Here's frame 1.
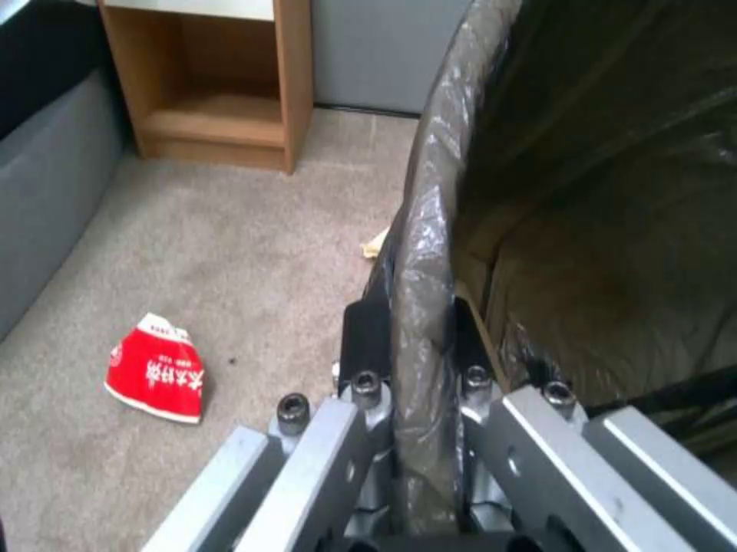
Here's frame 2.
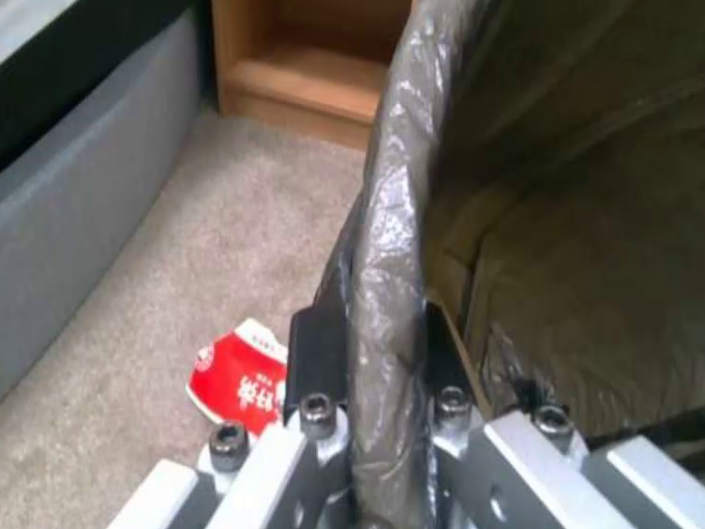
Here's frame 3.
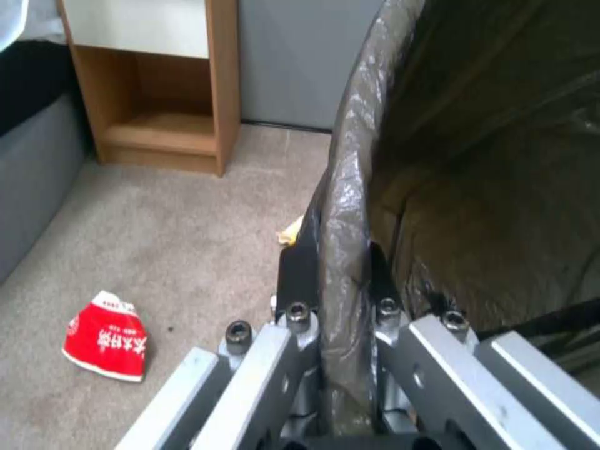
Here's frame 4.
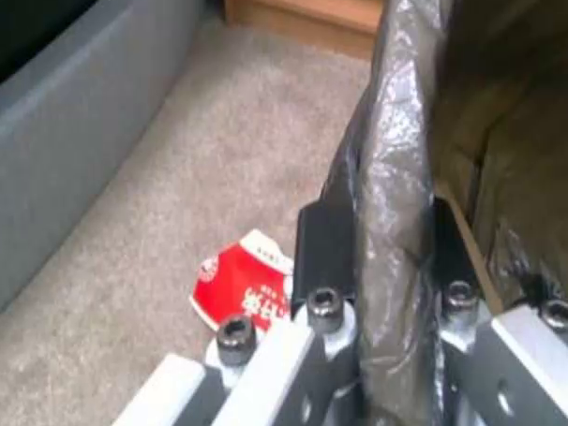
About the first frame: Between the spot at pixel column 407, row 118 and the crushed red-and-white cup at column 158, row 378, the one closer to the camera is the crushed red-and-white cup at column 158, row 378.
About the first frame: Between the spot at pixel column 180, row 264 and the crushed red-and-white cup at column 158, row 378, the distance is 24.8 cm.
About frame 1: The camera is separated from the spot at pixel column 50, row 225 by 70.0 cm.
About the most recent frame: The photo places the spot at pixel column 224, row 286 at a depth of 58.8 cm.
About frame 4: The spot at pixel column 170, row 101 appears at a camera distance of 85.8 cm.
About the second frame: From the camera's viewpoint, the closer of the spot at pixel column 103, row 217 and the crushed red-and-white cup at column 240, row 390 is the crushed red-and-white cup at column 240, row 390.
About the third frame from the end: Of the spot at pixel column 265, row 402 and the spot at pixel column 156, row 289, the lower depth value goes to the spot at pixel column 265, row 402.
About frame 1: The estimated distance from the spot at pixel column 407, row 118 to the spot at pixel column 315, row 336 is 73.1 cm.
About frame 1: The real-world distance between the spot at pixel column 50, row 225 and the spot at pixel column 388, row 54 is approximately 87.2 cm.
